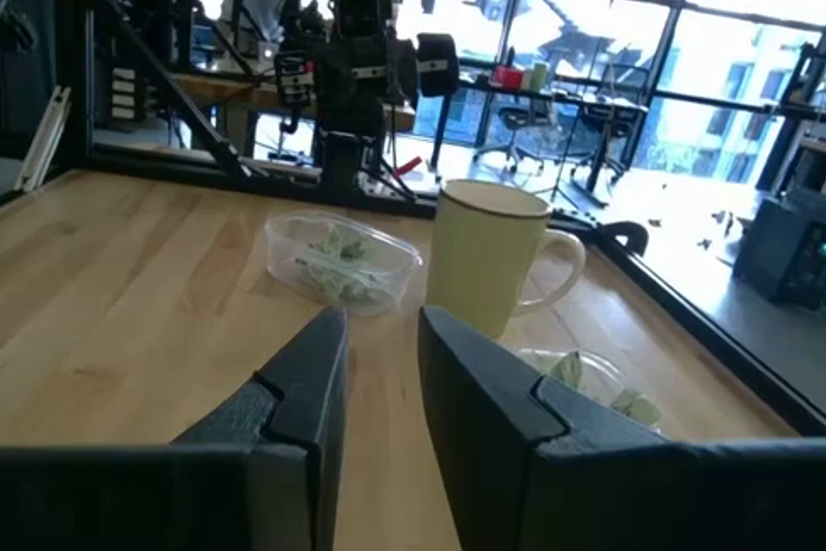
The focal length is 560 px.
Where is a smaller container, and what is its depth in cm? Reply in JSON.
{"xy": [588, 378], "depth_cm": 34.2}
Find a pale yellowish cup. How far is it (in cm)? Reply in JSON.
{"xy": [492, 262], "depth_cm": 44.5}
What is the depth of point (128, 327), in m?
0.415
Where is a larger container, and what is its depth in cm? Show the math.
Location: (344, 259)
Edges: (264, 231), (407, 288)
Apparent span = sqrt((407 - 264)^2 + (288 - 231)^2) = 154 px
Real span ≈ 14.4 cm
Distance from the camera = focal length * real span / apparent span = 560 * 14.4 / 154 = 52.4 cm
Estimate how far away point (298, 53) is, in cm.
58.2
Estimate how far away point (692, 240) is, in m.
3.795
